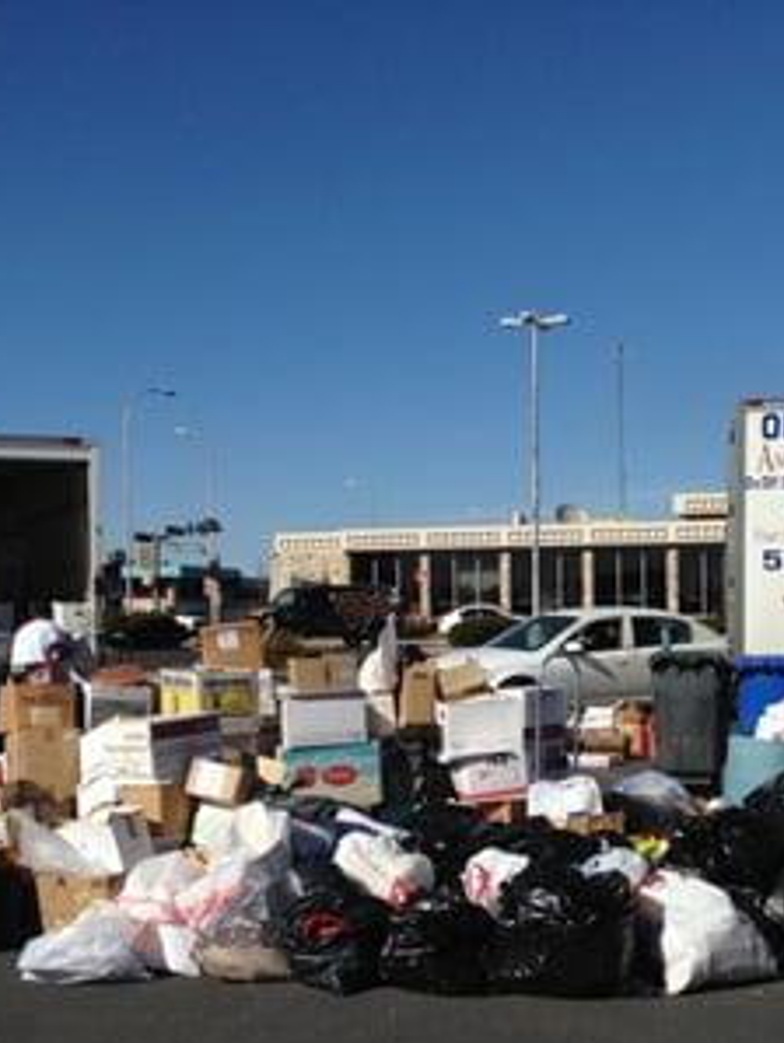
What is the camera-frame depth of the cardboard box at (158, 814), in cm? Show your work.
Edge pixels: (124, 802), (191, 802)
Real span across the view ≈ 33.3 cm
Apparent span = 191 − 124 = 67 px
Focal length ≈ 1800 px
Depth = focal length × real span / apparent span = 1800 × 33.3 / 67 = 894.6 cm
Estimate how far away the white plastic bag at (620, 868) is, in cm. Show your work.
Edge pixels: (588, 857), (647, 877)
Real span across the view ≈ 27.5 cm
Apparent span = √((647 − 588)² + (877 − 857)²) = 62 px
Depth = focal length × real span / apparent span = 1800 × 27.5 / 62 = 798.4 cm
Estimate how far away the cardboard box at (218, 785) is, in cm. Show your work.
Edge pixels: (185, 782), (253, 782)
Real span across the view ≈ 34.4 cm
Apparent span = 253 − 185 = 68 px
Depth = focal length × real span / apparent span = 1800 × 34.4 / 68 = 910.6 cm
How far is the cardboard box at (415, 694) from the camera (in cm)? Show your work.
Edge pixels: (418, 662), (418, 726)
Real span across the view ≈ 37.3 cm
Apparent span = 726 − 662 = 64 px
Depth = focal length × real span / apparent span = 1800 × 37.3 / 64 = 1049.1 cm
